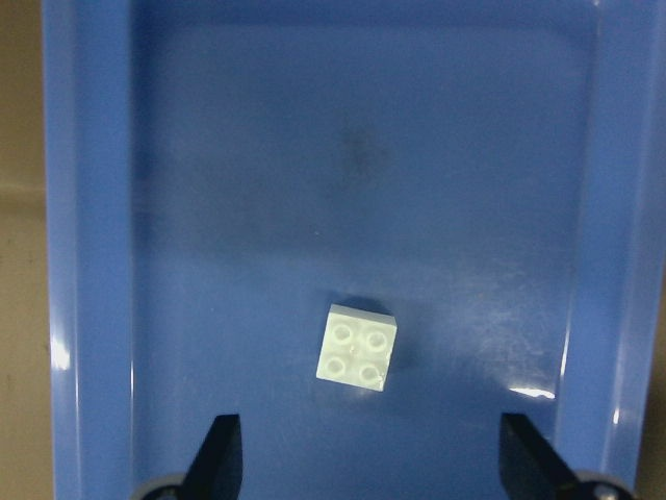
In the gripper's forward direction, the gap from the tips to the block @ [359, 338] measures 6.7 cm.
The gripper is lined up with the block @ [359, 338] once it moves 0.2 cm left and 1.0 cm up.
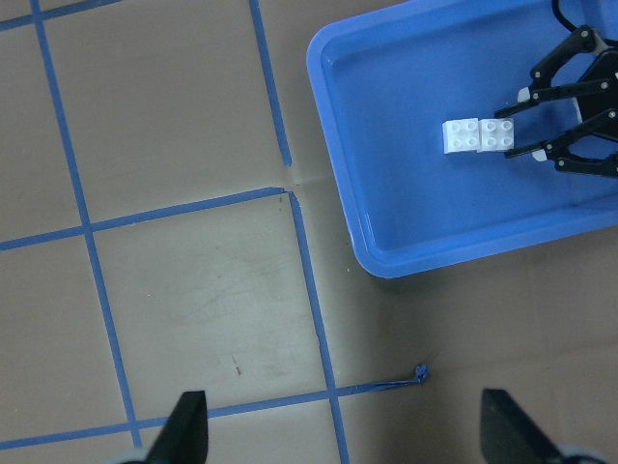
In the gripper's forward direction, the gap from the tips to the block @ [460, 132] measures 32.0 cm.
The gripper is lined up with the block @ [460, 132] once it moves 13.8 cm right and 12.6 cm up.
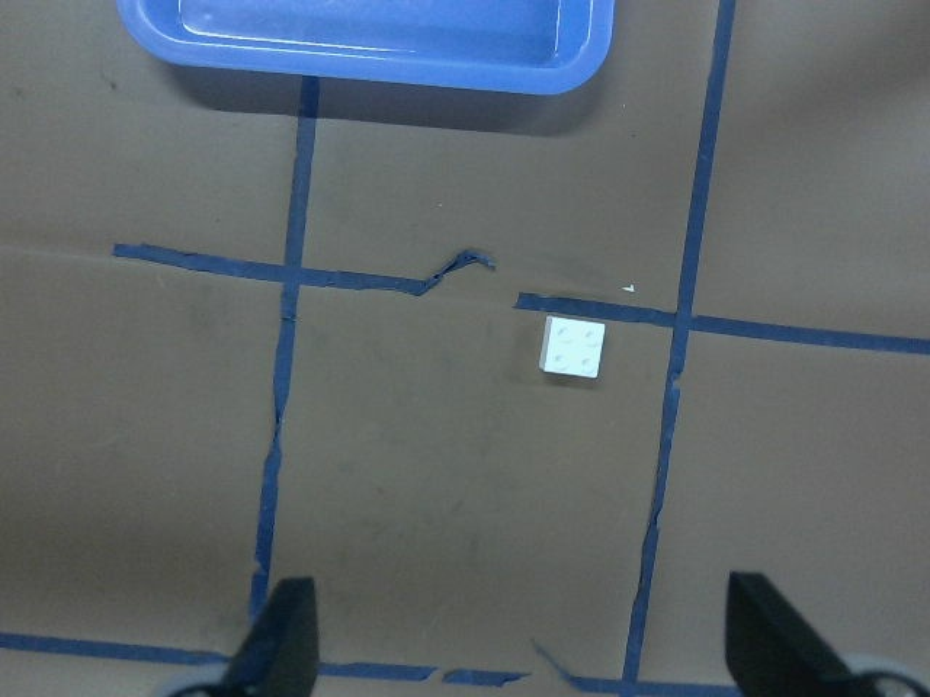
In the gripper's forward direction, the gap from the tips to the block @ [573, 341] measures 23.9 cm.
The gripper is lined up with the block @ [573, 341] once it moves 4.9 cm right and 3.5 cm up.
